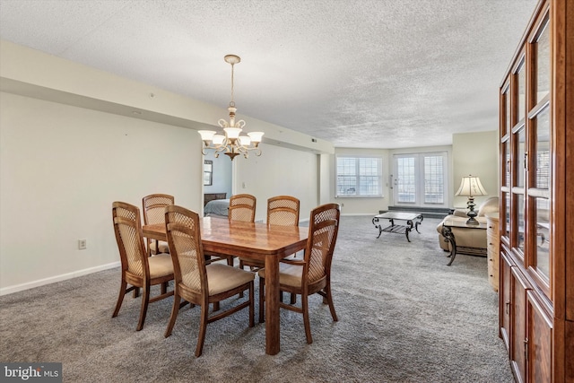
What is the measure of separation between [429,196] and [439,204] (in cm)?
41

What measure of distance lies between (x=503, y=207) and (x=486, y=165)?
5.58 metres

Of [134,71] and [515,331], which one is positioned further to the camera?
[134,71]

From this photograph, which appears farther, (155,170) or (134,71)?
(155,170)

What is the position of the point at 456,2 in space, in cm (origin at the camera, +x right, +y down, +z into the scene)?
(122, -136, 200)

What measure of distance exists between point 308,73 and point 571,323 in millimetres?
3050

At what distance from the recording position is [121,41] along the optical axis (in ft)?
8.39

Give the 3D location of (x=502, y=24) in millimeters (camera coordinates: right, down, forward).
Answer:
(1776, -1373, 2291)

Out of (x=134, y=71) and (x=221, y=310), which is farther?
(x=134, y=71)

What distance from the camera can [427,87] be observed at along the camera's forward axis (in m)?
3.74

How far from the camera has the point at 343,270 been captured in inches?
146

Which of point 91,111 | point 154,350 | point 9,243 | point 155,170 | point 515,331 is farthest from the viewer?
point 155,170

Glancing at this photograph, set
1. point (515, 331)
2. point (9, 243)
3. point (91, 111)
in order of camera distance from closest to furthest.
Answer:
point (515, 331)
point (9, 243)
point (91, 111)

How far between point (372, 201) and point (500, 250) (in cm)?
794

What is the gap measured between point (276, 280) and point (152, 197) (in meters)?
2.22

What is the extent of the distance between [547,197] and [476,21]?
1.86 m

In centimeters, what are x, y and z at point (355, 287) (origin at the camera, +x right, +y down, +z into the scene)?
(77, 107, 312)

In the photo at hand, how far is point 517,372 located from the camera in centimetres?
151

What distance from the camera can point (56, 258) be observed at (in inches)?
132

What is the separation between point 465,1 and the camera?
6.54ft

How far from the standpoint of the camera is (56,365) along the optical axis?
1790 millimetres

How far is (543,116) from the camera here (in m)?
1.19

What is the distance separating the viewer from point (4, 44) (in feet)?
8.36
